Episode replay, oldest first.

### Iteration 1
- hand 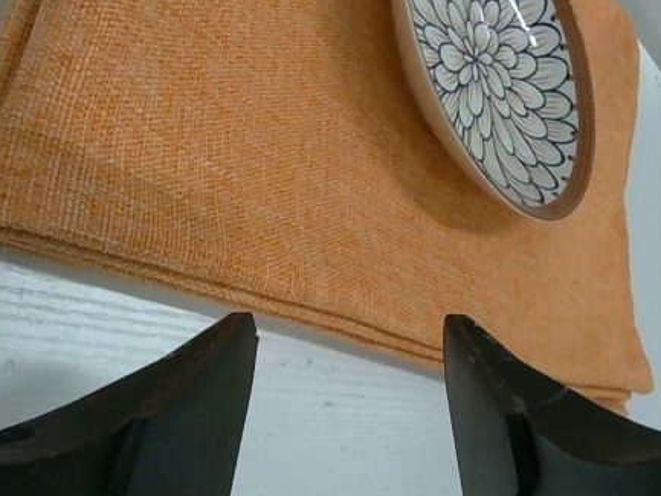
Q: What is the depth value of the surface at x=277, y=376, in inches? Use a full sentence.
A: From the viewpoint of this photo, the surface at x=277, y=376 is 9.1 in away.
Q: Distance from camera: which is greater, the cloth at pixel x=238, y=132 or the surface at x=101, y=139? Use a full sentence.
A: Between the surface at x=101, y=139 and the cloth at pixel x=238, y=132, the one that lies farther from the camera is the cloth at pixel x=238, y=132.
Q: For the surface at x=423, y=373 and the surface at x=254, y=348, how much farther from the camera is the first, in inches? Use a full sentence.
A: Taking the surface at x=254, y=348 as the reference, the surface at x=423, y=373 is farther away by 5.5 in.

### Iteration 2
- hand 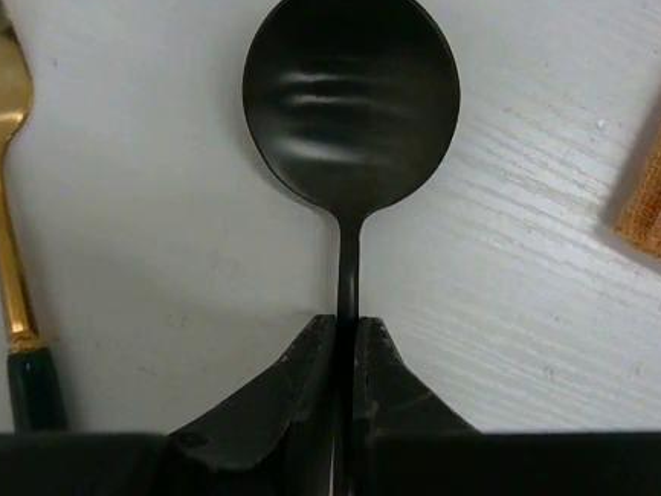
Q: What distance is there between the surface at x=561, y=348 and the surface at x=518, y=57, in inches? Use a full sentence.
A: The surface at x=518, y=57 lies at a distance from the surface at x=561, y=348 of about 3.1 in.
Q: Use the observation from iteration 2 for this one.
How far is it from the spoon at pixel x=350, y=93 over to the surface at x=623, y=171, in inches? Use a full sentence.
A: From the spoon at pixel x=350, y=93 to the surface at x=623, y=171 it is 3.0 in.
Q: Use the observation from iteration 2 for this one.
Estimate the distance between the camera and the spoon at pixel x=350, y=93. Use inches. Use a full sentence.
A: The scene depth at the spoon at pixel x=350, y=93 is 5.5 in.

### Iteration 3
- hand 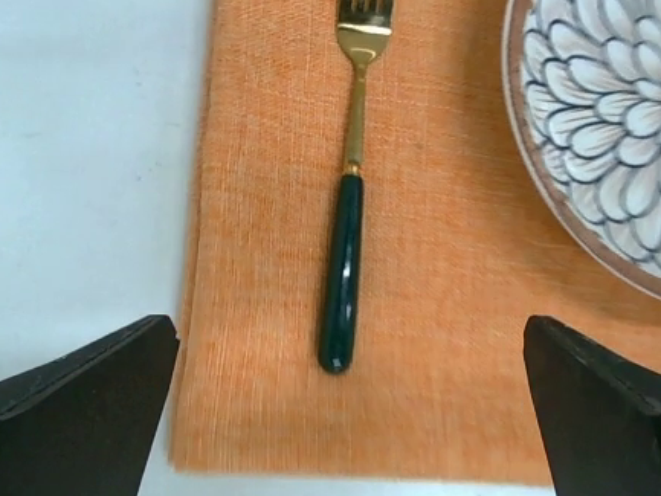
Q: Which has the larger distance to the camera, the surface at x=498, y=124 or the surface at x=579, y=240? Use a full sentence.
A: Comparing the surface at x=498, y=124 with the surface at x=579, y=240, the object at greater depth is the surface at x=498, y=124.
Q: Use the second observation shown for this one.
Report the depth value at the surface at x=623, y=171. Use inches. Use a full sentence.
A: The distance from the camera to the surface at x=623, y=171 is 6.1 in.
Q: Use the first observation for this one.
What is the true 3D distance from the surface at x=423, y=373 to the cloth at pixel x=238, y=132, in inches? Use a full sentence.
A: The distance from the surface at x=423, y=373 to the cloth at pixel x=238, y=132 is 5.9 in.
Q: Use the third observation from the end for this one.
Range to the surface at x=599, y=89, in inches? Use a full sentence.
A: The surface at x=599, y=89 has a depth from the camera of 19.2 in.
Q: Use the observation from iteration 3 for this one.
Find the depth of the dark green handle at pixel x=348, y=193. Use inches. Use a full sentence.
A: The dark green handle at pixel x=348, y=193 appears at a camera distance of 9.8 in.
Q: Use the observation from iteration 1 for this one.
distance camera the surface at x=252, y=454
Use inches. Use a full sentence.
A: The distance between the lens and the surface at x=252, y=454 is 8.6 in.
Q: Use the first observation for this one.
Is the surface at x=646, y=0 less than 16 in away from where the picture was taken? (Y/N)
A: N.
